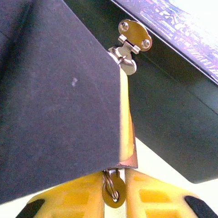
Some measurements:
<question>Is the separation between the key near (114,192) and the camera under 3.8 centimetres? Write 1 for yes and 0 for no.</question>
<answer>0</answer>
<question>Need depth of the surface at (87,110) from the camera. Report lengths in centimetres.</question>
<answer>4.5 centimetres</answer>
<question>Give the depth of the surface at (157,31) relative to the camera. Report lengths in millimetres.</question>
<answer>100 millimetres</answer>
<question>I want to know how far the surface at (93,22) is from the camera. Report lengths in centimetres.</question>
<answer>11.5 centimetres</answer>
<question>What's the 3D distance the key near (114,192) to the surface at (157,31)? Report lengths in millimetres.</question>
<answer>88 millimetres</answer>
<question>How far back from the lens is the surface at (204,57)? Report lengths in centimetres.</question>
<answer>10.4 centimetres</answer>
